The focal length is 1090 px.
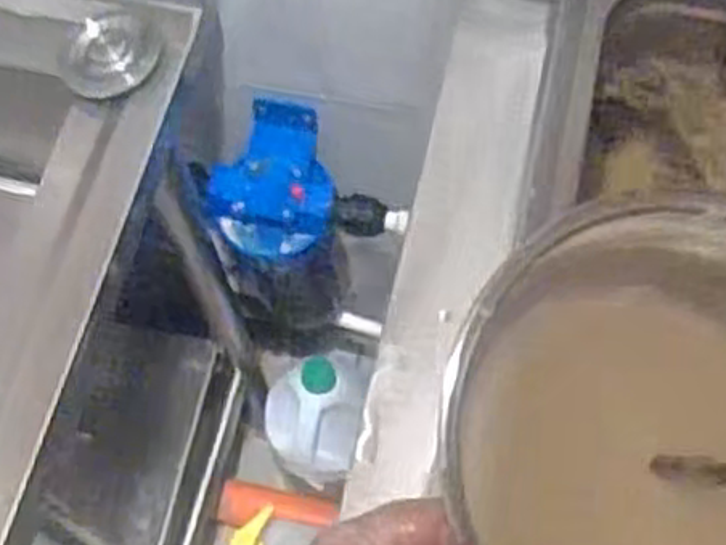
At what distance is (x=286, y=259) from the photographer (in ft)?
3.73

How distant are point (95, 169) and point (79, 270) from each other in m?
0.09

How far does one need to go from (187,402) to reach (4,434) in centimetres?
56.0

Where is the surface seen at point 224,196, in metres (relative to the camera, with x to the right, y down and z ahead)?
(-0.142, -0.077, 1.119)

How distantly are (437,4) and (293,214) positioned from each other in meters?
0.30

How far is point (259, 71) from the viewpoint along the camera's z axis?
105.4 centimetres

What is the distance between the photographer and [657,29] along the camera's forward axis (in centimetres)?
68.6

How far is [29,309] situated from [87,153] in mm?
142

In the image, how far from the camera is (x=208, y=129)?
1180 mm

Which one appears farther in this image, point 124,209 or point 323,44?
point 323,44

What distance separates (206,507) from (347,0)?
0.67m

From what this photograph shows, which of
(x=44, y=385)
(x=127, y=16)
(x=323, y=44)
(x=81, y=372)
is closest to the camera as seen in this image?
(x=44, y=385)

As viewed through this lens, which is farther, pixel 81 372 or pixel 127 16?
pixel 81 372

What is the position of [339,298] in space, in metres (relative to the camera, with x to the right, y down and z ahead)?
(-0.030, 0.033, 1.381)

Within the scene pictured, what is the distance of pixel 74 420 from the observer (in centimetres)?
124.3

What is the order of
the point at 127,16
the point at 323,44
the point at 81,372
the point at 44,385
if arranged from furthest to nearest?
the point at 81,372, the point at 323,44, the point at 127,16, the point at 44,385

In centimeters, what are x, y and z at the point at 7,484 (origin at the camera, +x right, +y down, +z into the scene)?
(-24.8, 14.8, 75.3)

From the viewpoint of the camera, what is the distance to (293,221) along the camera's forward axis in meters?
1.13

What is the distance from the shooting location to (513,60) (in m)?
0.87

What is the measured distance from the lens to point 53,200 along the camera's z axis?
0.83m

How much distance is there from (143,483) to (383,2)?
2.123 ft

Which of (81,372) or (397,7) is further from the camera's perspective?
(81,372)

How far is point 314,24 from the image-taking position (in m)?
0.99
